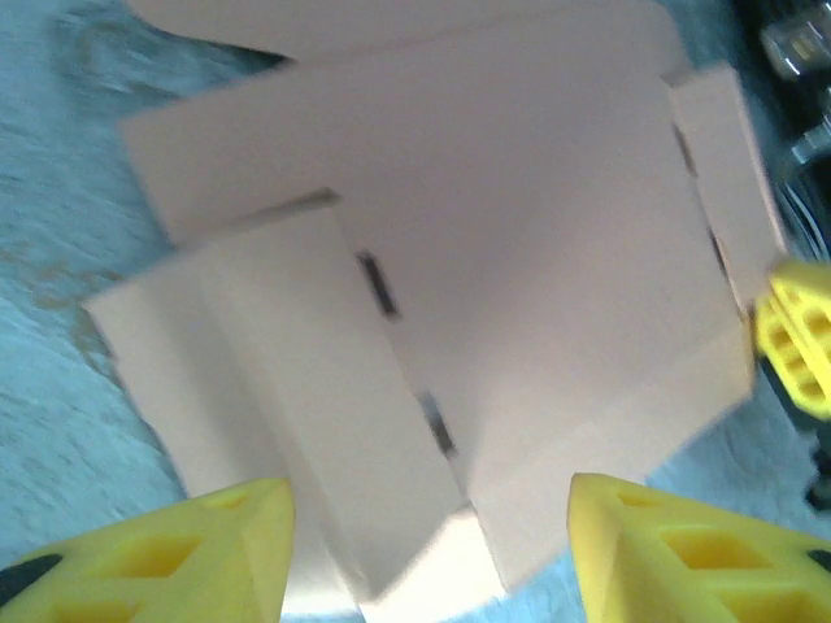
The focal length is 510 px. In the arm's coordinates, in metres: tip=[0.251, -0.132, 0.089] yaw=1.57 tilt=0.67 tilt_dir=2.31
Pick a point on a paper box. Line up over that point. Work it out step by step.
Paper box: pixel (535, 260)
Where the gripper would land: (331, 439)
Gap right in the picture ≈ 0.070 m
Gap up in the picture ≈ 0.052 m
Picture right, in the arm's axes = (cos(yaw), sin(yaw)) = (cos(1.57), sin(1.57)) = (0.001, 1.000)
Picture up, in the arm's axes = (-sin(yaw), cos(yaw)) = (-1.000, 0.001)
Move = gap right * picture right + gap up * picture up = 0.070 * (0.001, 1.000) + 0.052 * (-1.000, 0.001) = (-0.052, 0.070) m
New position = tip + move = (0.251, -0.132) + (-0.052, 0.070) = (0.199, -0.062) m
Length of the move = sqrt((-0.052)^2 + 0.070^2) = 0.087 m
Lined up already (within 0.02 m)? 0.087 >= 0.02, so no
